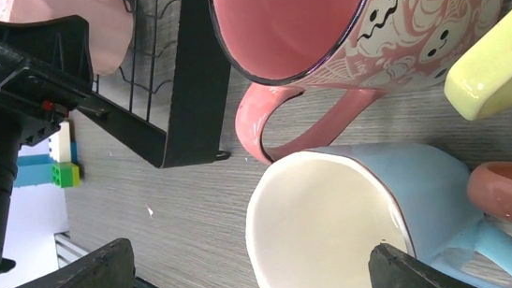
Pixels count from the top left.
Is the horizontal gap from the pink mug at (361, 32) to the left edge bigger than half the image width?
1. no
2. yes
2
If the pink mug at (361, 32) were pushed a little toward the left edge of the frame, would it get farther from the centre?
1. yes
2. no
2
